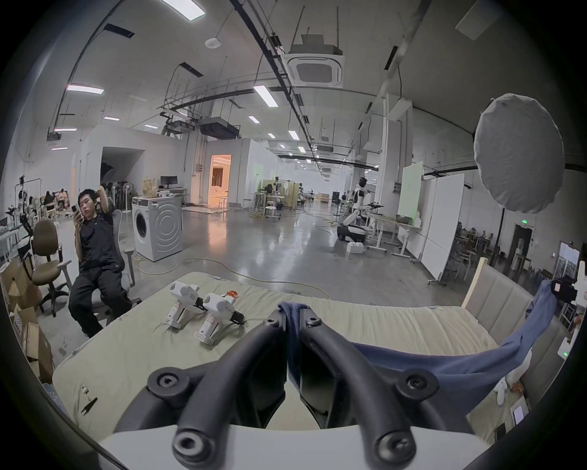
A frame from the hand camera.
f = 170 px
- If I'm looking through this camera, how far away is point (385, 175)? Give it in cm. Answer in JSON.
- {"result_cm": 491}
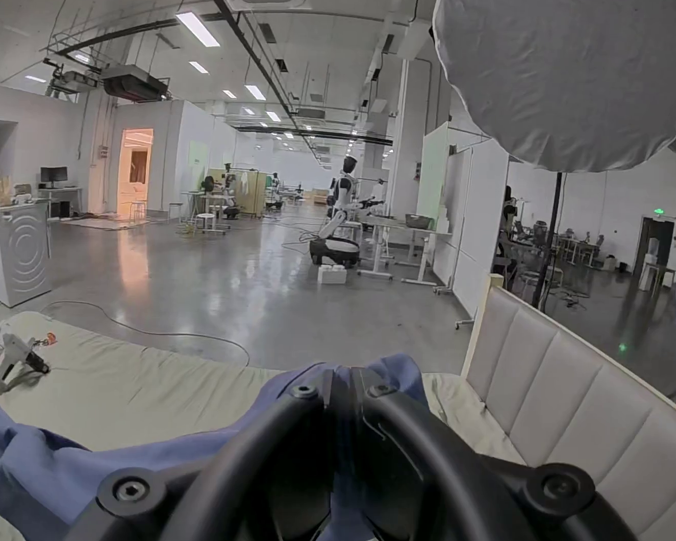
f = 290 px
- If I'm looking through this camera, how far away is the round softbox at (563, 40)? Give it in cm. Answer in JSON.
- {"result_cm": 43}
